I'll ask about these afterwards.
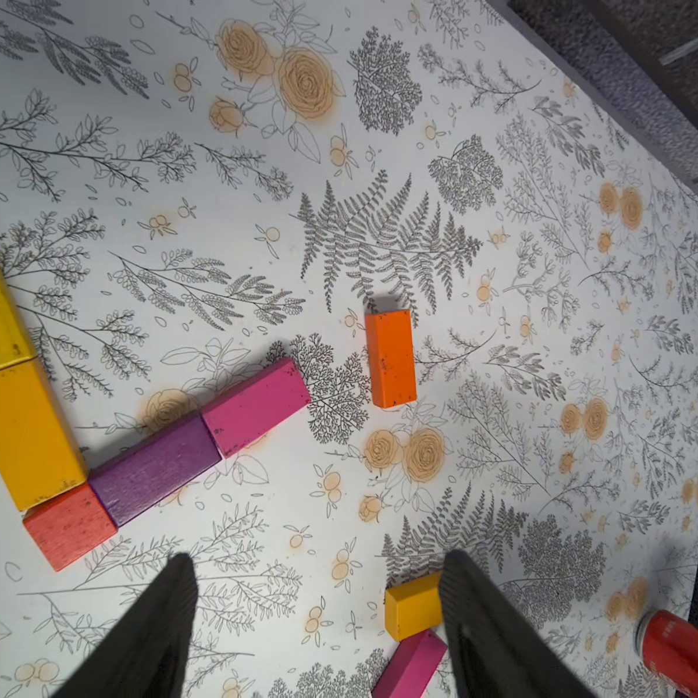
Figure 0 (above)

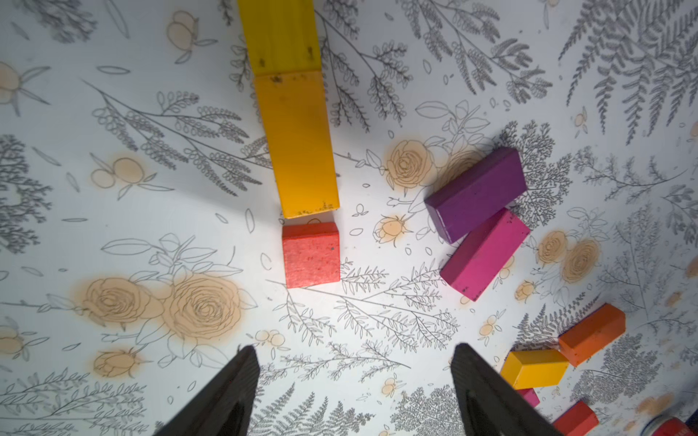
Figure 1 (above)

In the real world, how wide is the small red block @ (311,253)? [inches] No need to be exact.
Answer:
1 inch.
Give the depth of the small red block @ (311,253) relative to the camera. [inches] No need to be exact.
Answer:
5 inches.
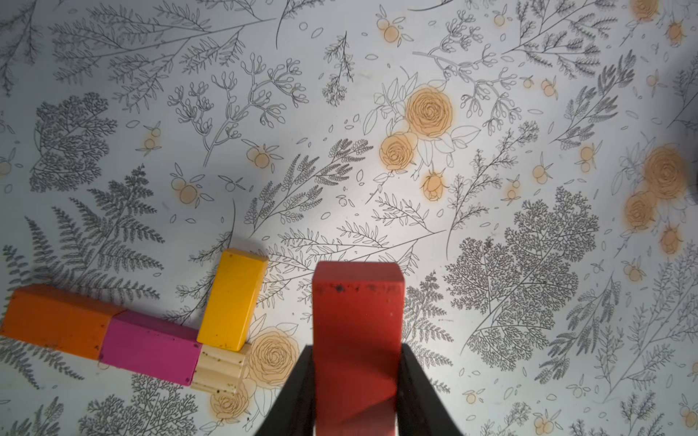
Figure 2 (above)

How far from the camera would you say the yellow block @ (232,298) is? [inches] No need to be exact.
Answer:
7 inches.
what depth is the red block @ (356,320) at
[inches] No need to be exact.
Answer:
3 inches.
